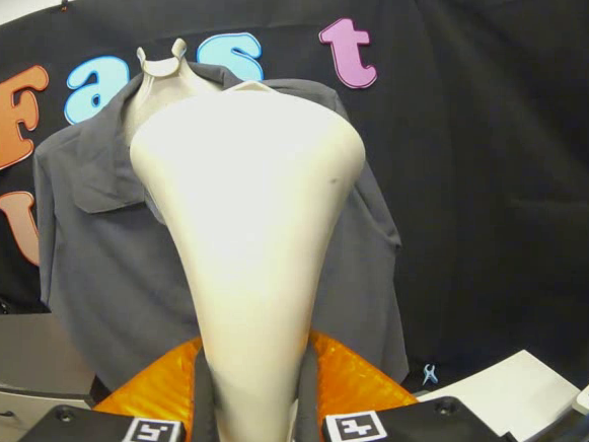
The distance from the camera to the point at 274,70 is 942 millimetres.
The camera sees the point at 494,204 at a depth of 1124 millimetres.
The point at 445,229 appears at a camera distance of 1260 millimetres.
